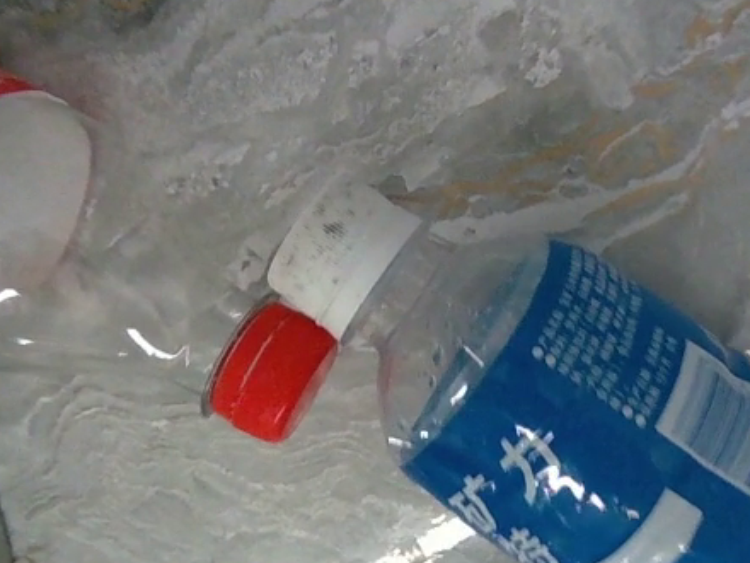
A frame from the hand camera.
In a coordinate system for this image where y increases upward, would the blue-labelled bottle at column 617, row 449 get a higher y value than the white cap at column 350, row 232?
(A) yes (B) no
(B) no
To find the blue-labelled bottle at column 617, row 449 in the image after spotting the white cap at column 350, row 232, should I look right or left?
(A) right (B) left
(A) right
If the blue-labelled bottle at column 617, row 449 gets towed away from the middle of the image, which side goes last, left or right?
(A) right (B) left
(B) left
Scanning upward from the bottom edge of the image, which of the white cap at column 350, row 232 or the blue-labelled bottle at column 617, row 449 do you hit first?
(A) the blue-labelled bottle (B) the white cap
(A) the blue-labelled bottle
